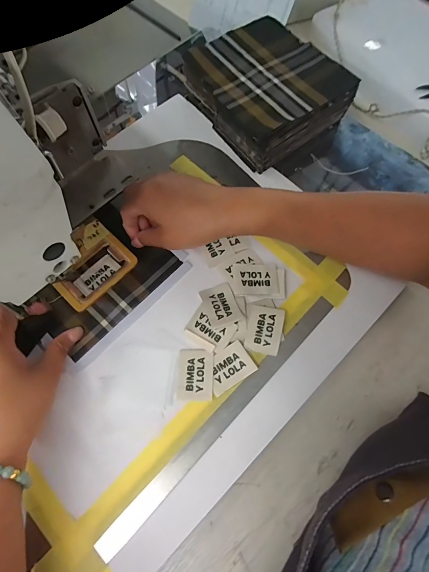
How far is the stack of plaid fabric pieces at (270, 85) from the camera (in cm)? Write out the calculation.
Opposite edges: (189, 42), (325, 140)
True size ~ 21.7 cm
Size in the image = sqrt((325 - 189)**2 + (140 - 42)**2) = 168 px
Focal length ~ 310 px
Distance = focal length * true size / size in the image = 310 * 21.7 / 168 = 40.0 cm
